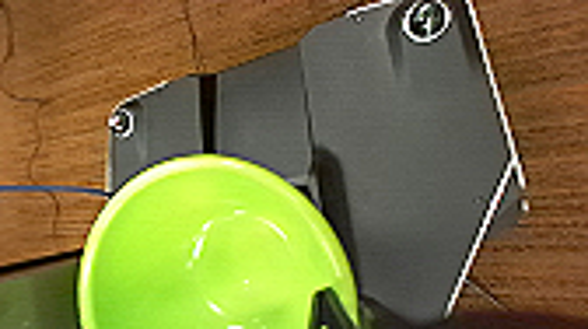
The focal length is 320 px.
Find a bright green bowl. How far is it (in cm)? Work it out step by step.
Pixel: (211, 250)
Edge pixels: (89, 241), (337, 241)
Apparent span = 337 − 89 = 248 px
Real span ≈ 11.1 cm
Distance = focal length × real span / apparent span = 320 × 11.1 / 248 = 14.3 cm
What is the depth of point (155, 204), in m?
0.147
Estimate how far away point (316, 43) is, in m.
0.464
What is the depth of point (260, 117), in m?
0.527
